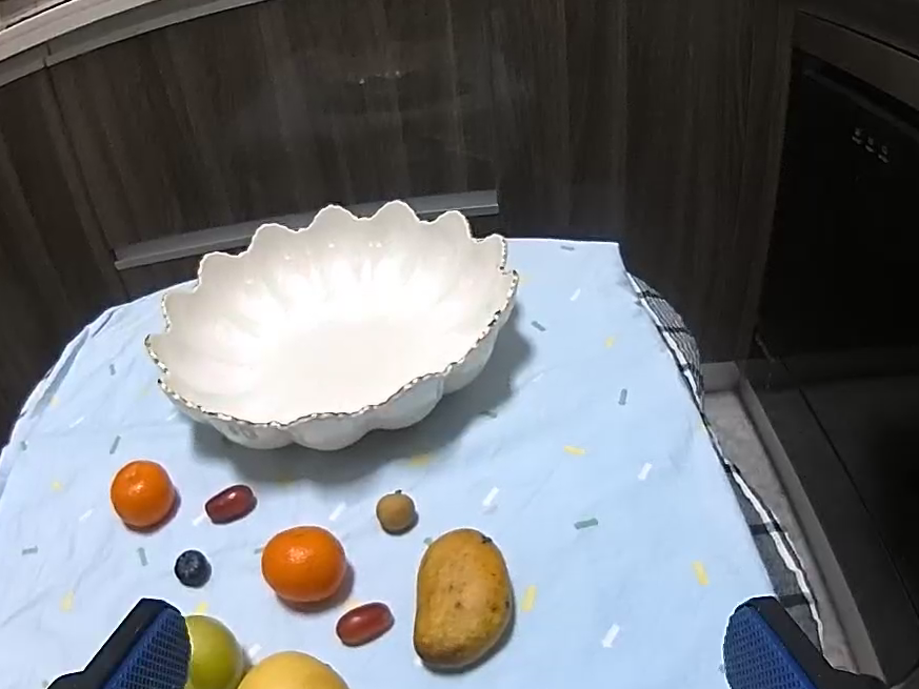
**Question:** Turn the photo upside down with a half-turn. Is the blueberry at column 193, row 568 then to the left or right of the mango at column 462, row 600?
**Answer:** right

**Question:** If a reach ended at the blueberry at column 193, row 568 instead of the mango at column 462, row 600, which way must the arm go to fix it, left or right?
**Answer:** right

